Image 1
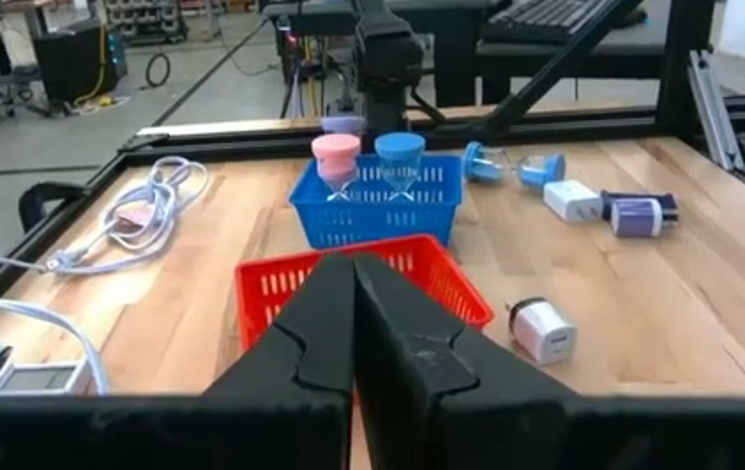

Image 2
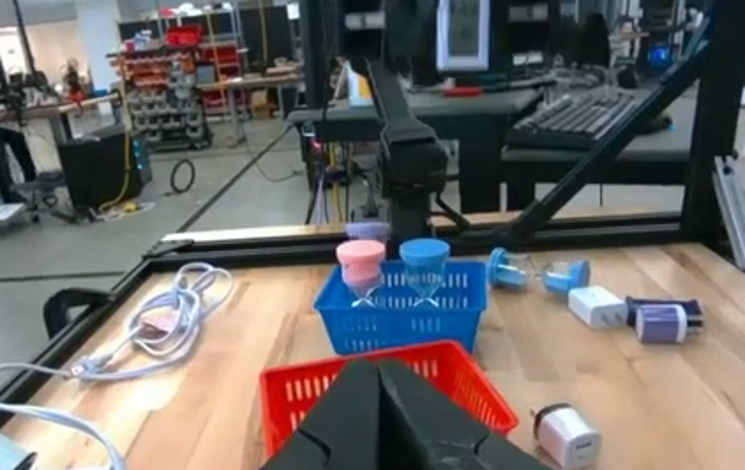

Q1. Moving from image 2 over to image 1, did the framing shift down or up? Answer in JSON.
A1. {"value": "down"}

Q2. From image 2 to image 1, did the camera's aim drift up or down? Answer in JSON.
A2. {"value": "down"}

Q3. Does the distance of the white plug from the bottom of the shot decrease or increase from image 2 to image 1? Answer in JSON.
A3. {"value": "increase"}

